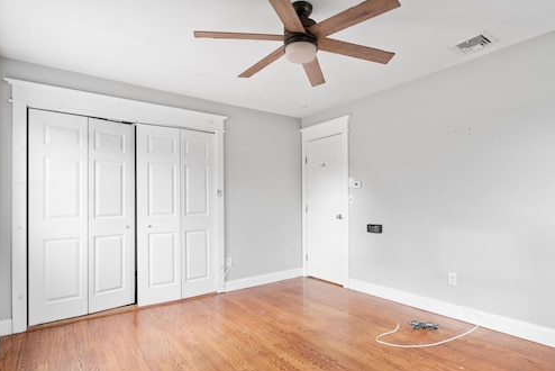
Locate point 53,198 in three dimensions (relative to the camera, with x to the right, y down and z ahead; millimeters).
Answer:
(-2190, 132, 3238)

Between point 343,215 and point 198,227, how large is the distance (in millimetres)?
1935

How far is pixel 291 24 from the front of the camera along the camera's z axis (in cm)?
192

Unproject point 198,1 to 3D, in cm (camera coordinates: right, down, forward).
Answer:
(-53, -124, 221)

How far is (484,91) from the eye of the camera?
114 inches

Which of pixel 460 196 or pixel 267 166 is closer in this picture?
pixel 460 196

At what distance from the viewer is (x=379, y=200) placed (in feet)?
12.6

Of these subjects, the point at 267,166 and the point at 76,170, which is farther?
the point at 267,166

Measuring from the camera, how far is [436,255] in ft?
10.6

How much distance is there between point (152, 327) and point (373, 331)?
6.83 ft

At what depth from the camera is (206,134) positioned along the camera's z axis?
419 centimetres

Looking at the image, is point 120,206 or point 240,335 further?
point 120,206

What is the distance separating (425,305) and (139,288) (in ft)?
10.4

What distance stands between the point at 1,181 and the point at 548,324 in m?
4.87

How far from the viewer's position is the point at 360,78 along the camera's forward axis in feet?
11.4

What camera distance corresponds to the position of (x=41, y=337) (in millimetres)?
2881

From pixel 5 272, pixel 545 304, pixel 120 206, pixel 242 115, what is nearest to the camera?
pixel 545 304

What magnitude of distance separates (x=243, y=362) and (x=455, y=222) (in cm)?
238

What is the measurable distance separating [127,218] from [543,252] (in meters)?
4.04

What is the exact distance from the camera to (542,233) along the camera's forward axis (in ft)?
8.18

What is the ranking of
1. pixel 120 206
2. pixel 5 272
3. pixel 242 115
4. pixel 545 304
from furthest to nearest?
pixel 242 115 → pixel 120 206 → pixel 5 272 → pixel 545 304

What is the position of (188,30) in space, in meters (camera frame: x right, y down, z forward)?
(-0.69, -1.21, 2.58)

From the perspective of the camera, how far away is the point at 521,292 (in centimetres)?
259
